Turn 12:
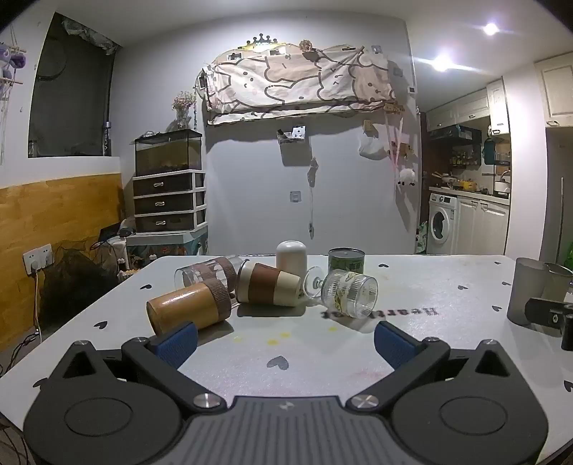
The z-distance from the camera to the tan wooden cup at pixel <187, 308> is 14 inches.
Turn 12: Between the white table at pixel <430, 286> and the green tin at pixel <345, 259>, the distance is 9 inches.
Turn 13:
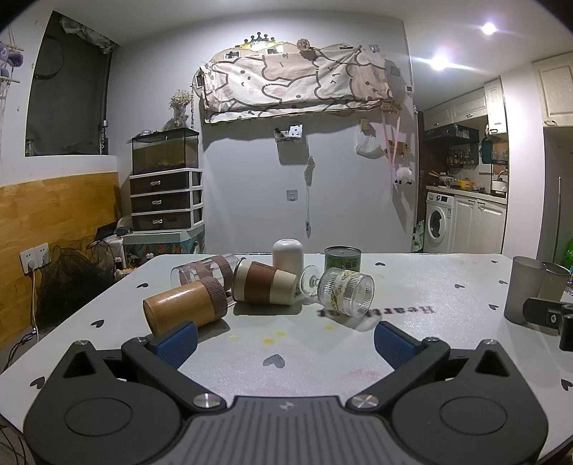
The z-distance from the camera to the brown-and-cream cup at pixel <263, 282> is 18 inches.
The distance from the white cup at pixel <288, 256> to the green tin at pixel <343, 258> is 4 inches.
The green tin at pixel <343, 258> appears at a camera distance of 19 inches.
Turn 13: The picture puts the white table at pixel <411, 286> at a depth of 21 inches.
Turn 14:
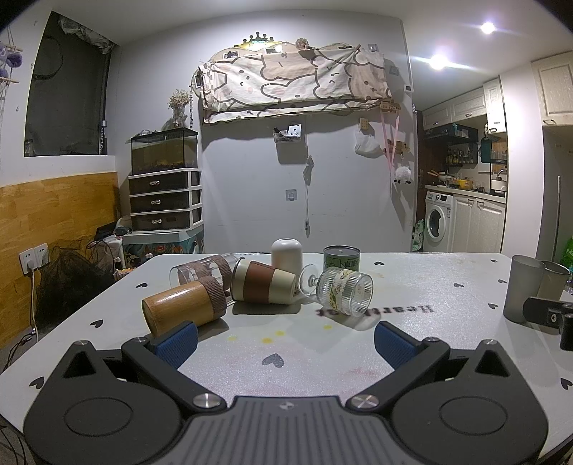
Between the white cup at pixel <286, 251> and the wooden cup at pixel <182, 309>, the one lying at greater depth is the white cup.
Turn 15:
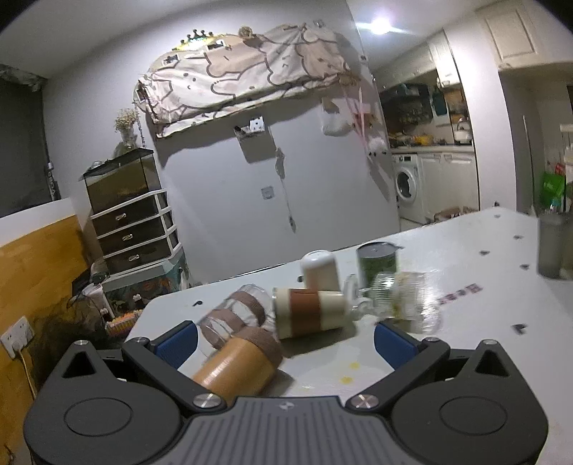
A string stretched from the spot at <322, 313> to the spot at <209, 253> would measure 39 inches.
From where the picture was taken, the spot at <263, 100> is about 41 inches away.
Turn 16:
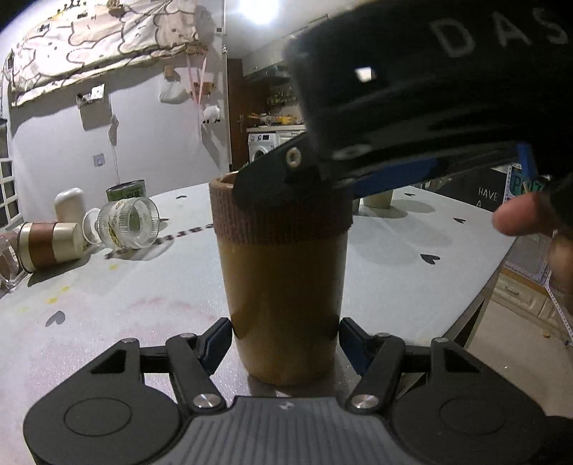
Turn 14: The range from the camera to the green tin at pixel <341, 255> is 20 inches.
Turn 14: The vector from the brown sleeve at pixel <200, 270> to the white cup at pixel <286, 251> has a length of 6 inches.
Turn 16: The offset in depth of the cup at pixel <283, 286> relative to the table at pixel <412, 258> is -7 inches.
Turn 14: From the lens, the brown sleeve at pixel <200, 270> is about 18 inches away.
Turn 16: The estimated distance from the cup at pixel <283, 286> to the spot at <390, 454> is 3 inches.
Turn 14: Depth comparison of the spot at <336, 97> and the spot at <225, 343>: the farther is the spot at <336, 97>.
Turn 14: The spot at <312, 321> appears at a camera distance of 17 inches.
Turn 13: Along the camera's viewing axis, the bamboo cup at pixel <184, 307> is 14 inches out.
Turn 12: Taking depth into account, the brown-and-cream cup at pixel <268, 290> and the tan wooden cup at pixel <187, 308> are 6 inches apart.
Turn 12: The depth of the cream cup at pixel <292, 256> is 20 inches.
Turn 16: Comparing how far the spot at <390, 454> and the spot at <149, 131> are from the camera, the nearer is the spot at <390, 454>.
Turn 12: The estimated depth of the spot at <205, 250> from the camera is 54 inches.
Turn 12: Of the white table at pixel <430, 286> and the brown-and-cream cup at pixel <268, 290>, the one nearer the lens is the brown-and-cream cup.
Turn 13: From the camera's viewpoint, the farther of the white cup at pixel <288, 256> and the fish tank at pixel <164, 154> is the fish tank.
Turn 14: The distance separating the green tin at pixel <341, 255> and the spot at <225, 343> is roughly 10 inches.
